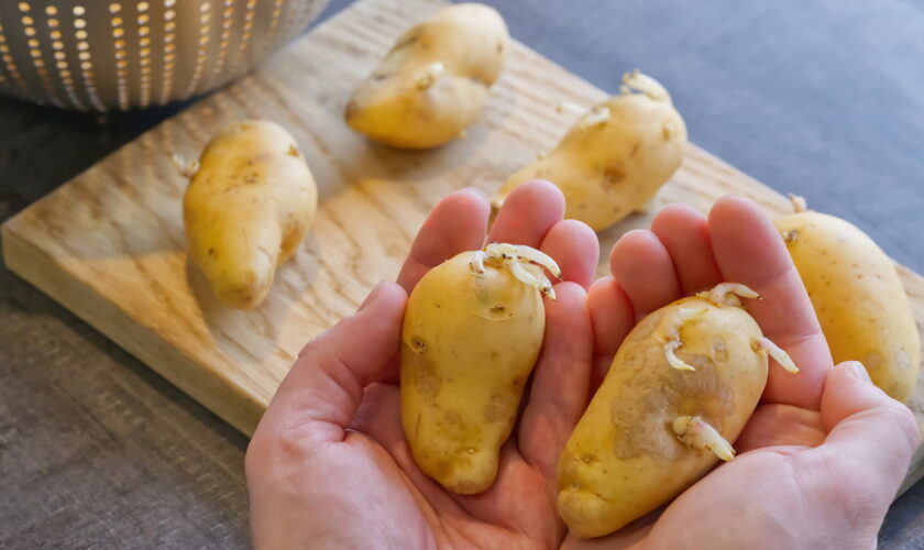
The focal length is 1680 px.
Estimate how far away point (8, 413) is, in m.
0.651
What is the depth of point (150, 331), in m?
0.656
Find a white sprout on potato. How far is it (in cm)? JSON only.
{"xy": [516, 264], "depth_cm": 54.8}
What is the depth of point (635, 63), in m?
0.849
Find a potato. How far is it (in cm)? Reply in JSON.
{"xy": [663, 410], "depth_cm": 53.1}
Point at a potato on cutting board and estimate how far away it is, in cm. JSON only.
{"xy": [246, 208], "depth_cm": 65.5}
